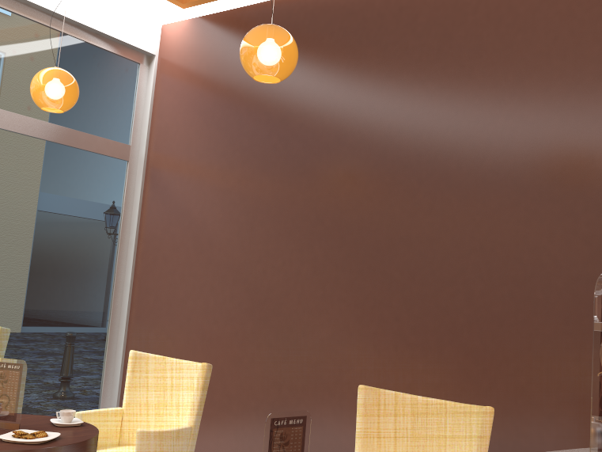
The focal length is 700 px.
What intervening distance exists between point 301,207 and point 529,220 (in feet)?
6.03

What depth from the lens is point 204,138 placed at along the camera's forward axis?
5962 mm

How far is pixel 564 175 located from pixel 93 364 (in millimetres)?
4168

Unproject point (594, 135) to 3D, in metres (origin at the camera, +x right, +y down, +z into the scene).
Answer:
(1.57, -0.48, 3.66)

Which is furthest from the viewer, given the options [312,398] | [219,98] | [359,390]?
[219,98]

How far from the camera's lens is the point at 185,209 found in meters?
5.99

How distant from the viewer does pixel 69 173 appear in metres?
5.84

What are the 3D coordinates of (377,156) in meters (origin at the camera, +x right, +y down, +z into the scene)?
(0.53, -0.48, 4.81)

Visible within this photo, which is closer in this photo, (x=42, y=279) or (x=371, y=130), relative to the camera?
(x=371, y=130)

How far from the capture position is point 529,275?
388cm

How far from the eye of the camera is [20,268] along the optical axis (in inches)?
217

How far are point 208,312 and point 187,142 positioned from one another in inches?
58.6

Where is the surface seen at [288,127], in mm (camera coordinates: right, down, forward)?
(-96, -762, 5403)

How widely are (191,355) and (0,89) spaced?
2.50 meters

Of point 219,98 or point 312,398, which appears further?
point 219,98

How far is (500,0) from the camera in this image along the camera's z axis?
4.26m

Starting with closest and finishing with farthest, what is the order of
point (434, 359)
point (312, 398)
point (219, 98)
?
point (434, 359), point (312, 398), point (219, 98)

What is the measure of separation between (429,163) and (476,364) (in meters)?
1.31

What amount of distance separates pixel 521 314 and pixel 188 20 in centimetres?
402

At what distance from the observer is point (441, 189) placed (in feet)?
14.5

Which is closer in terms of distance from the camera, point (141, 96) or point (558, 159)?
point (558, 159)

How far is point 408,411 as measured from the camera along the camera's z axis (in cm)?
341

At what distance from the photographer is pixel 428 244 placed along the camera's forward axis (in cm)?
443
